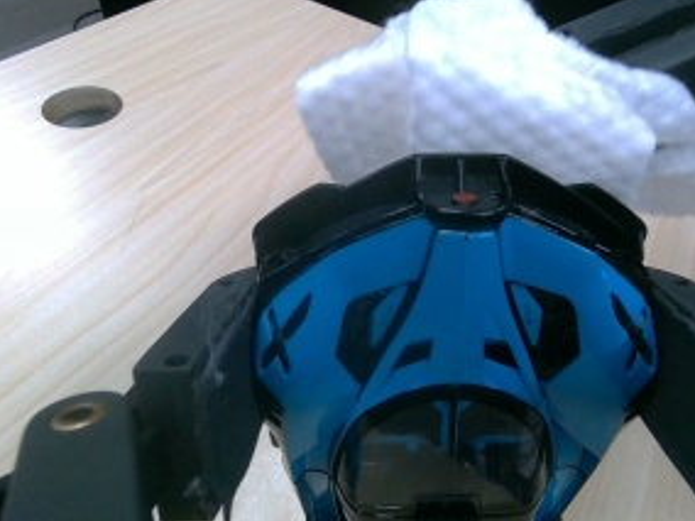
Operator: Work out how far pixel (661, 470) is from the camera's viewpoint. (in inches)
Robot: 9.2 in
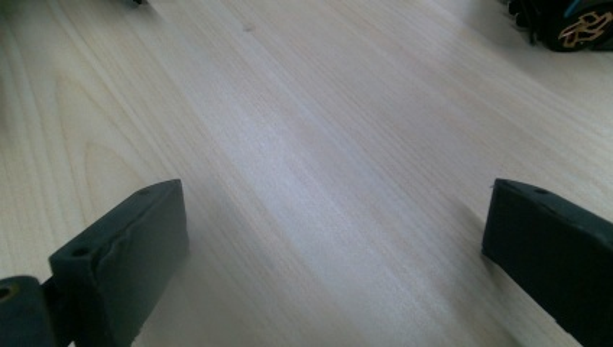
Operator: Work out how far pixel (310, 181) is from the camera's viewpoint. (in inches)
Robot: 4.2 in
